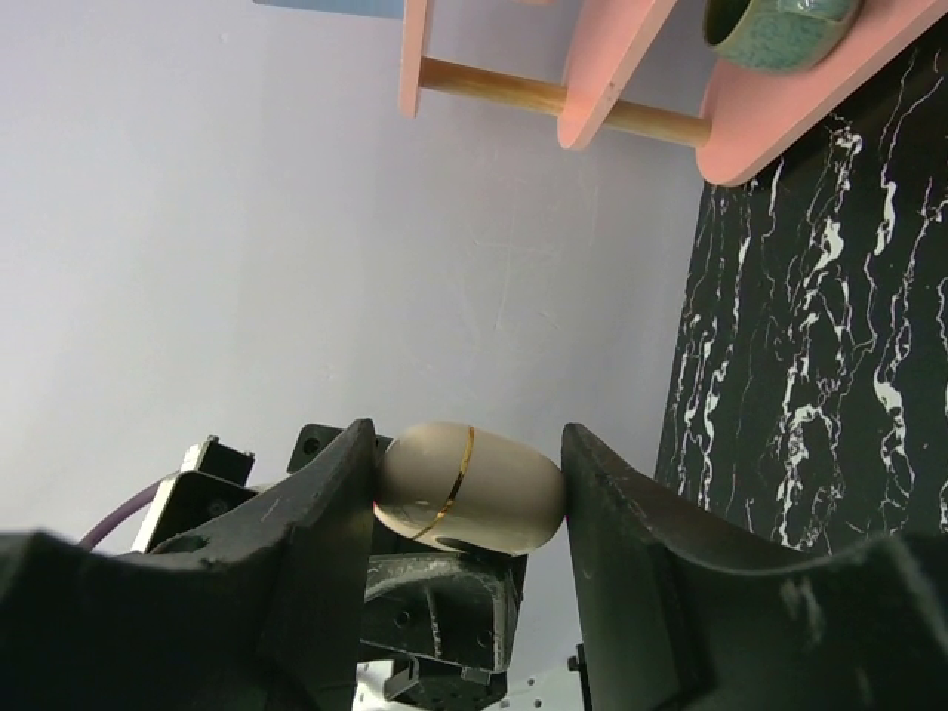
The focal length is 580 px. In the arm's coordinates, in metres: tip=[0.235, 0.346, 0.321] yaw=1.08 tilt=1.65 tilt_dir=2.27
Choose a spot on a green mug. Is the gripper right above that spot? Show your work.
Green mug: pixel (768, 36)
Where the gripper would land: right of the picture
Gap right in the picture ≈ 0.143 m (measured in the arm's xy plane; from this camera angle, the point appears left of the landing spot)
Gap up in the picture ≈ 0.370 m
Picture right, in the arm's axes = (cos(yaw), sin(yaw)) = (cos(1.08), sin(1.08)) = (0.471, 0.882)
Picture up, in the arm's axes = (-sin(yaw), cos(yaw)) = (-0.882, 0.471)
Move = gap right × picture right + gap up × picture up = 0.143 × (0.471, 0.882) + 0.370 × (-0.882, 0.471) = (-0.259, 0.300) m
Goal = tip + move = (0.235, 0.346) + (-0.259, 0.300) = (-0.024, 0.646) m
Distance to move = √((-0.259)² + 0.300²) = 0.396 m
Lined up (within 0.02 m)? 0.396 ≥ 0.02, so no
